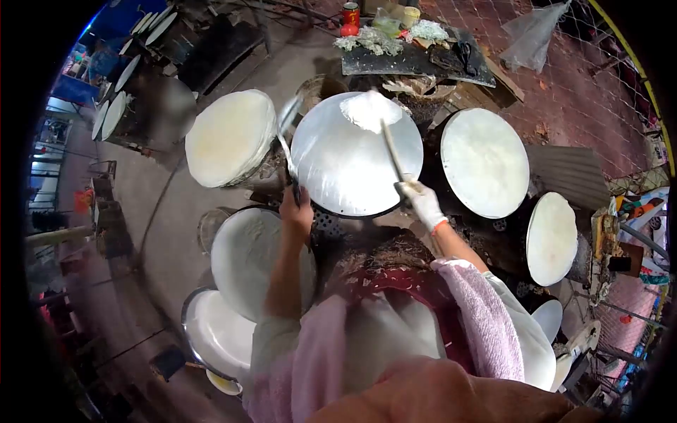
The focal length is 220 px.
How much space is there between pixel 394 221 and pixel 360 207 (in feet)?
2.92

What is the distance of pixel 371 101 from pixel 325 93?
661 millimetres

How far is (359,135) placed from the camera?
60.4 centimetres

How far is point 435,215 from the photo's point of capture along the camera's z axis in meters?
0.49

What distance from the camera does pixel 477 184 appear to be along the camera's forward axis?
609 millimetres

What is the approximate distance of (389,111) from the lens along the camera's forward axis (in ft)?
1.92

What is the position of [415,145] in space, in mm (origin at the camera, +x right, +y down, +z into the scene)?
(179, -237, 599)

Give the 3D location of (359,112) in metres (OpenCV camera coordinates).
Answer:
(0.013, -0.328, 0.572)

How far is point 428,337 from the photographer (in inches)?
8.69

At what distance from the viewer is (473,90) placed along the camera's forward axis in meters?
1.22

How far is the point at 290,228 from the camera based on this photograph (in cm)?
41.0

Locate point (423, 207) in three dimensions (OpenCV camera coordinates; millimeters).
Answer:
(162, -42, 497)

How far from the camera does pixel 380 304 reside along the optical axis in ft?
1.00

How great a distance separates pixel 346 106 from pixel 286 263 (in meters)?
0.48

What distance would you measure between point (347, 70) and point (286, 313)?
73.2 cm

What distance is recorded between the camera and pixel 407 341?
0.22 metres
